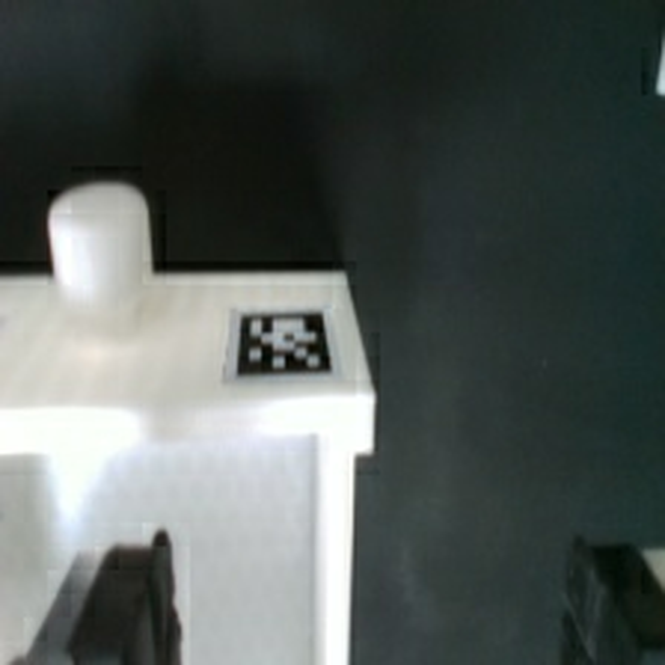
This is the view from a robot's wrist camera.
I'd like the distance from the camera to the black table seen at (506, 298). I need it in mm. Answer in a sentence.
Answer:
The black table seen at (506, 298) sits 141 mm from the camera.
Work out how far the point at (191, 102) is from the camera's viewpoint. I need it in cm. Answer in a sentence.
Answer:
The point at (191, 102) sits 11.8 cm from the camera.
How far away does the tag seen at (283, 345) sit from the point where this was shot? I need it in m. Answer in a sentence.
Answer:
The tag seen at (283, 345) appears at a camera distance of 0.105 m.
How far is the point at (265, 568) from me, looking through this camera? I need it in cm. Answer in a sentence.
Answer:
From the lens, the point at (265, 568) is about 15.0 cm away.
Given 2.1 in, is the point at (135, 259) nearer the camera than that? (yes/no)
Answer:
No.
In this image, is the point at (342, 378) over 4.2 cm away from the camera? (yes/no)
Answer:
Yes.
